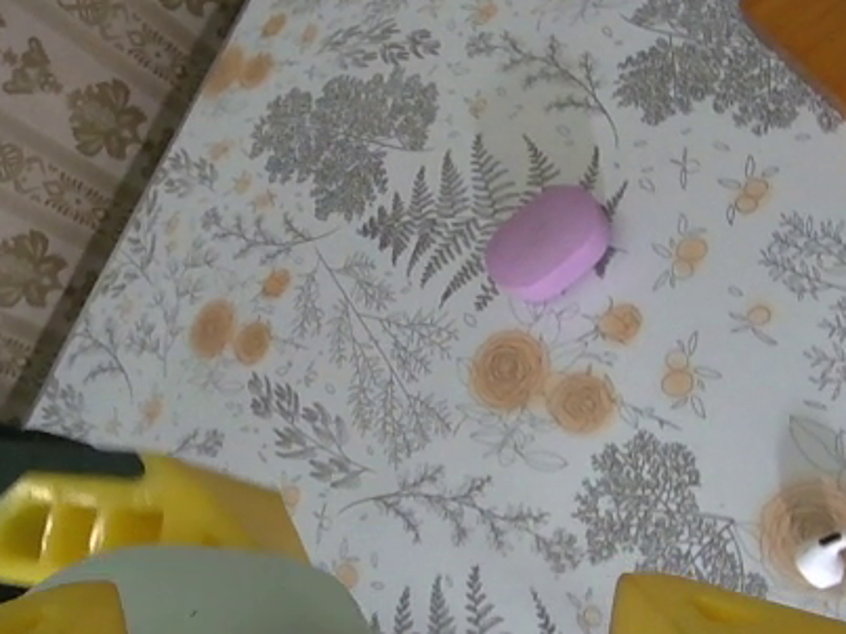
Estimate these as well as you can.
The vertical direction in the picture that takes the lilac case near (548, 244) to the loose earbud is down.
Since the loose earbud won't move, the lilac case near (548, 244) must go to the right in the image to meet it.
